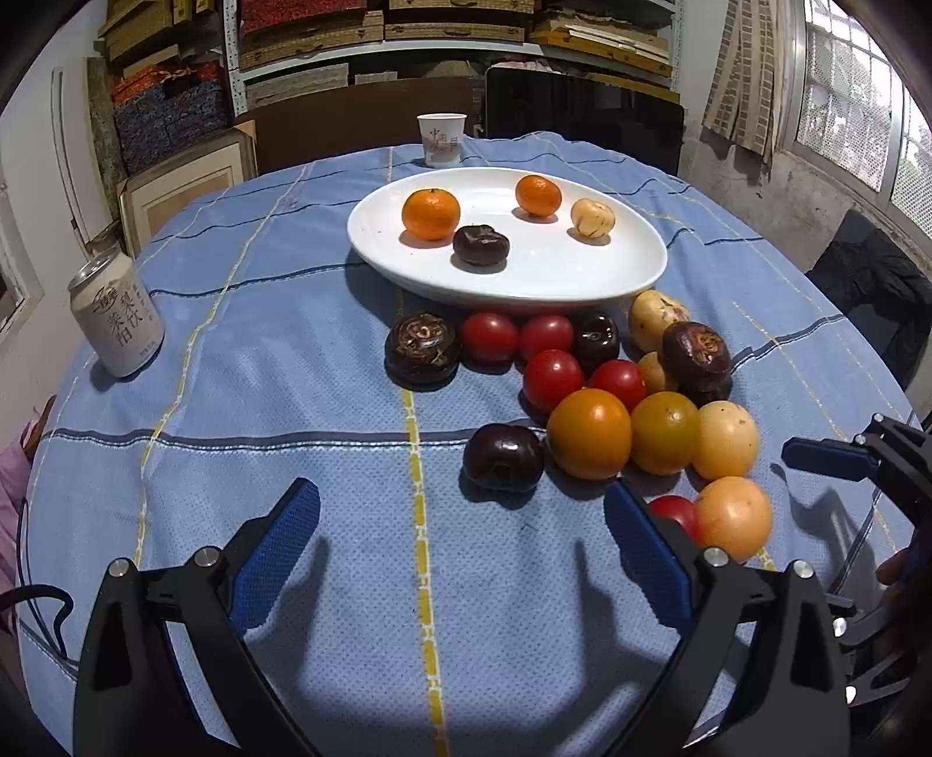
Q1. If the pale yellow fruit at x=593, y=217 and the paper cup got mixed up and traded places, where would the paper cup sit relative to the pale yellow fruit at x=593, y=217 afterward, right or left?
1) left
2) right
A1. 2

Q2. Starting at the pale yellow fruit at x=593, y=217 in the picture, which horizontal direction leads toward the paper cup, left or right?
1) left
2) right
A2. 1

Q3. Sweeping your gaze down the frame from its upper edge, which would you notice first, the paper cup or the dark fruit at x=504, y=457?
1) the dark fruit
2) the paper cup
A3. 2

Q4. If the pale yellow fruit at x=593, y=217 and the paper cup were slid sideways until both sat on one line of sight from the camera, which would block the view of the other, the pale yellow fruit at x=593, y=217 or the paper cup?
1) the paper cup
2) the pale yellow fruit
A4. 2

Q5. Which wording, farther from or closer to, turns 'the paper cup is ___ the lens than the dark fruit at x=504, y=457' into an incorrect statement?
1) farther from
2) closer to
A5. 2

